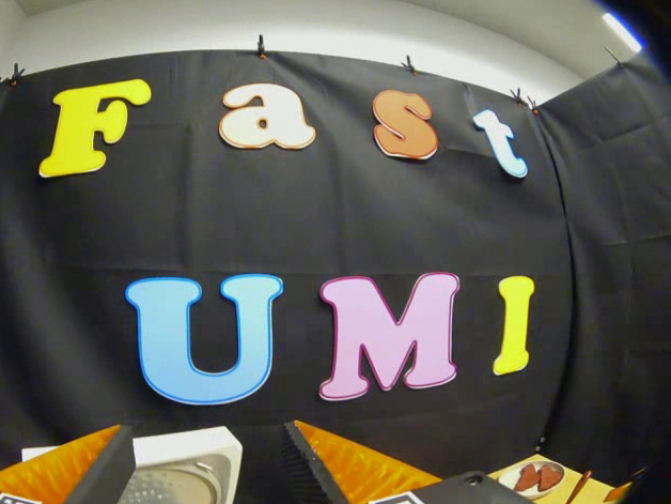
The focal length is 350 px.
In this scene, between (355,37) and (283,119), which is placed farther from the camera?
(355,37)

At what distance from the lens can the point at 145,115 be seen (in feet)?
2.263

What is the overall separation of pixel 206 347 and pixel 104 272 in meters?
0.285

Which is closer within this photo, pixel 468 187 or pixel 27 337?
pixel 27 337

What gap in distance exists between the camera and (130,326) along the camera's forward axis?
22.99 inches

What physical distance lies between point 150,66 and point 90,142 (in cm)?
32.3

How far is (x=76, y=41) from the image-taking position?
671 mm

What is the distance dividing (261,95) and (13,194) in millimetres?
699

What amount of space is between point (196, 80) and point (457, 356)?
1022mm

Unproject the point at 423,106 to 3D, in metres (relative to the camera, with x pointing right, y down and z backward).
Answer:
(0.310, -0.486, -0.947)

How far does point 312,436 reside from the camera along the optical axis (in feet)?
0.421

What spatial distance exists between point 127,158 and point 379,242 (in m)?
0.620

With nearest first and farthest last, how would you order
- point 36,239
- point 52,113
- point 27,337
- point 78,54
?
point 27,337, point 36,239, point 52,113, point 78,54

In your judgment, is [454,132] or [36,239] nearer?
[36,239]

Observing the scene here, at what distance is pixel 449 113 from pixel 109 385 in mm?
1237

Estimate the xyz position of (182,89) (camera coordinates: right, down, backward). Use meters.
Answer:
(-0.355, -0.496, -0.739)

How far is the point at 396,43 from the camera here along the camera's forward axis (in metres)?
1.079

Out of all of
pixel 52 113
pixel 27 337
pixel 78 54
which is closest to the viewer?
pixel 27 337

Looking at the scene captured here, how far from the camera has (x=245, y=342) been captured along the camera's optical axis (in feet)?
2.153

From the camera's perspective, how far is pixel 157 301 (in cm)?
61.3

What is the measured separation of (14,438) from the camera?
409 mm

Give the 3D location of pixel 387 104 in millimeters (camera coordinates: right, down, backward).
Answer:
(186, -469, -908)

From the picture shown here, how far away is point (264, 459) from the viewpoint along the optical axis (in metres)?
0.610
